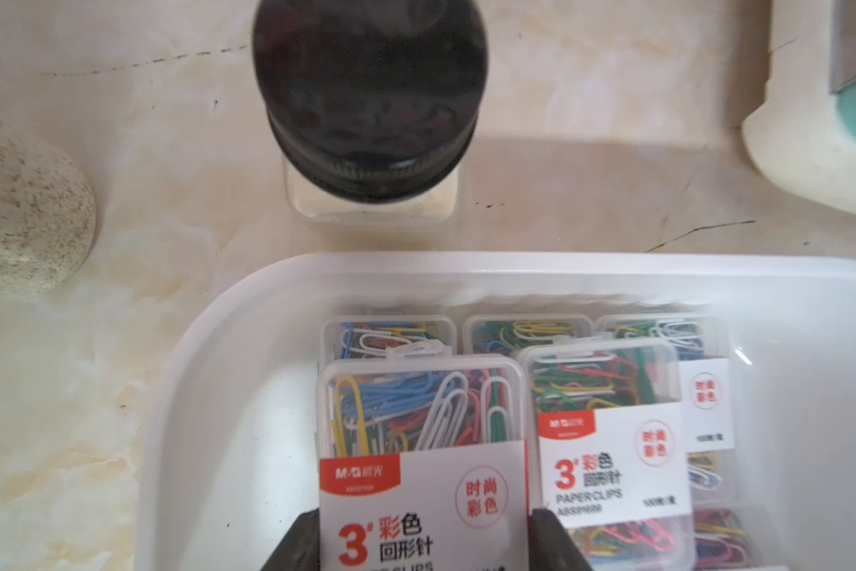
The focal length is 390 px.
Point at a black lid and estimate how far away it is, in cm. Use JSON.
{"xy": [368, 99], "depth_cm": 6.8}
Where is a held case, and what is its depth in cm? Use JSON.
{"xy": [422, 439], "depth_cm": 9.0}
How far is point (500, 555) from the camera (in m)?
0.088
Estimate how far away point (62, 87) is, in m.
0.160
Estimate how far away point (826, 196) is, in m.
0.174
